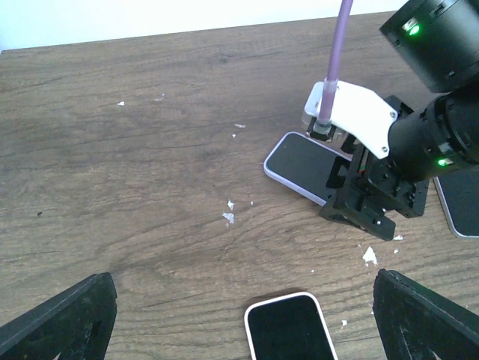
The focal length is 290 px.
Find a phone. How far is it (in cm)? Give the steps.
Pixel: (287, 329)
Edges: (248, 342), (324, 324)
Size in pixels = sqrt((324 - 248)^2 + (342 - 324)^2) = 78 px
True size ≈ 7.5 cm
Distance = focal length * true size / size in pixels = 290 * 7.5 / 78 = 27.9 cm
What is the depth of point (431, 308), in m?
0.066
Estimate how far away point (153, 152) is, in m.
0.396
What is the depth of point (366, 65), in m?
0.482
